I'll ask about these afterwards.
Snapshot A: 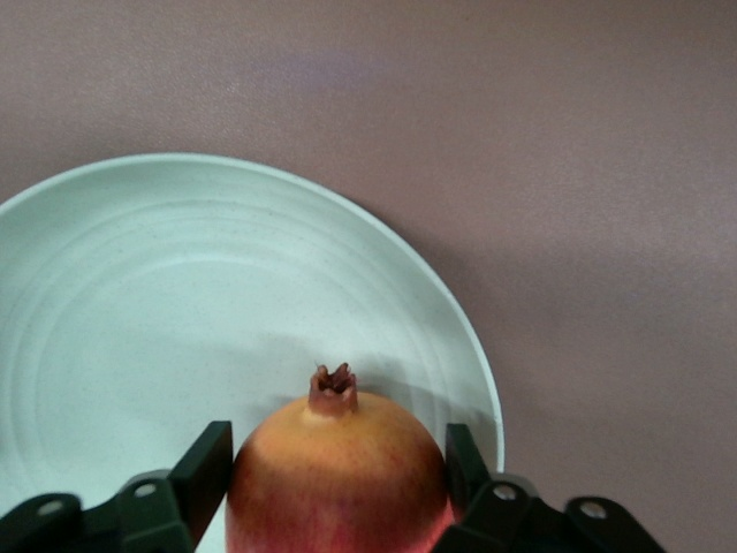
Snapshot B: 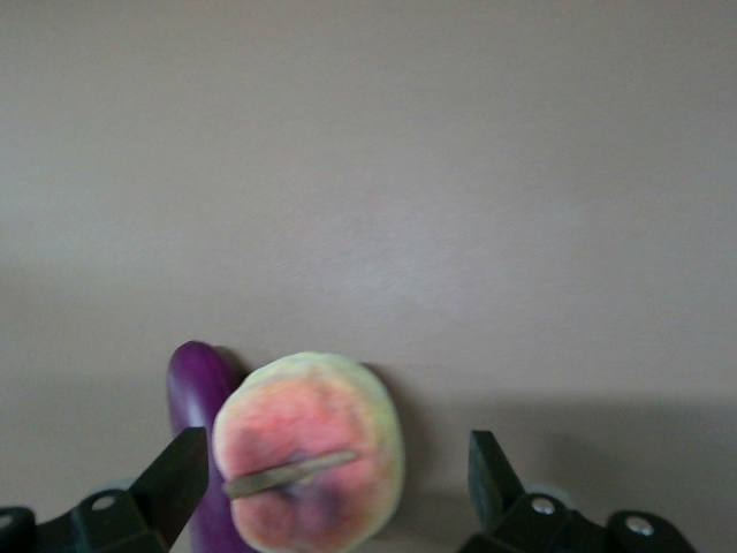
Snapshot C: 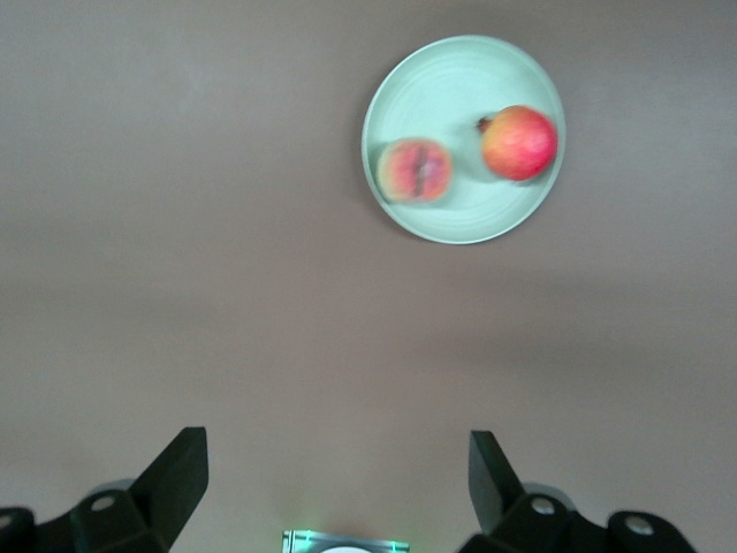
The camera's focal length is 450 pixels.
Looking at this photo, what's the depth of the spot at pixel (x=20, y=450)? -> roughly 65.1 cm
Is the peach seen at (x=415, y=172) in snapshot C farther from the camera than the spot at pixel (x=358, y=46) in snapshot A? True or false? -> true
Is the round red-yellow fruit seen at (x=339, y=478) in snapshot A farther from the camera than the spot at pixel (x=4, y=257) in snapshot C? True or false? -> false
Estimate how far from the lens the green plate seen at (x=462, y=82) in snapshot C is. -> roughly 50.4 cm
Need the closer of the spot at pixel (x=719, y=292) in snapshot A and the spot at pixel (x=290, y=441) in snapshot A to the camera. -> the spot at pixel (x=290, y=441) in snapshot A
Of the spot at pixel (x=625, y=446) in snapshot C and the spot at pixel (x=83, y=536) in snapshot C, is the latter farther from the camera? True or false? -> false
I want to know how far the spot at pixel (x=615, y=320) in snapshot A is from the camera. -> roughly 17.8 cm
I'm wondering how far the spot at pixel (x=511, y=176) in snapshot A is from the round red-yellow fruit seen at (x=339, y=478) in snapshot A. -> roughly 12.2 cm
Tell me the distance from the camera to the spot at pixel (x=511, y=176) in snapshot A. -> roughly 16.9 cm
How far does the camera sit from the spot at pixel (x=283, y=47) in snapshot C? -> roughly 50.3 cm
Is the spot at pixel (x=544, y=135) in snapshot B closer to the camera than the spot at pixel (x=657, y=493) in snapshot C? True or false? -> true
